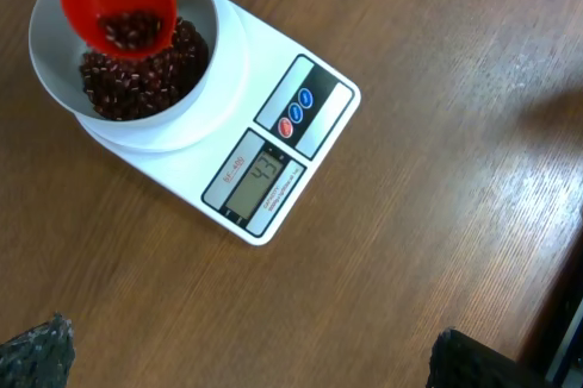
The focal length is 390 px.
Moving straight along its axis, the tool tip reaches the level of the scale at [270, 163] after 22 centimeters.
The scoop at [121, 20] appears at a camera distance of 22 centimeters.
To point right at the scoop at [121, 20], I need to shift 8 centimeters to the left and 7 centimeters up.
Relative to the jaws, the side-to-side position of the scale at [270, 163] is 1 centimeter to the right.
